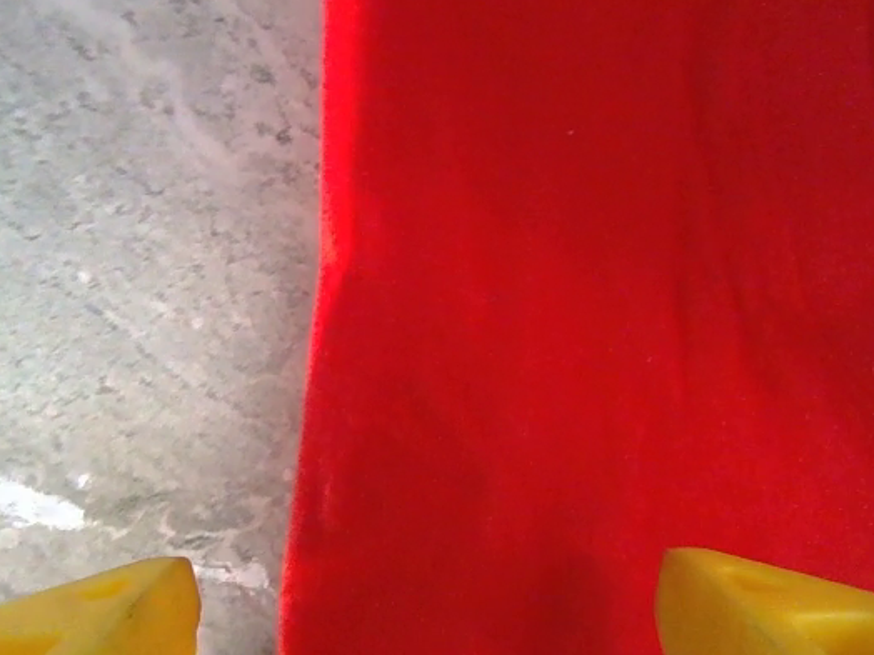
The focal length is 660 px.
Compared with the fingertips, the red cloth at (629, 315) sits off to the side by 3.9 cm to the right.
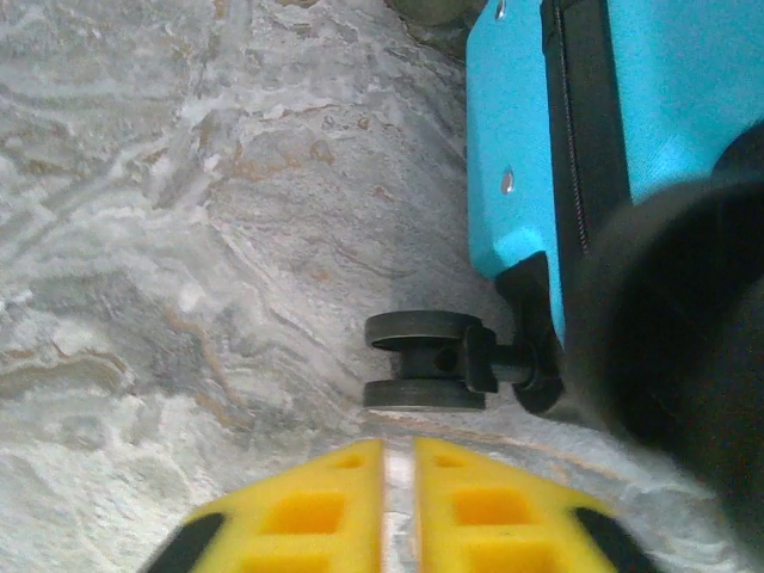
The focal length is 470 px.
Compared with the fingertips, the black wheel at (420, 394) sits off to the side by 1.1 cm to the right.
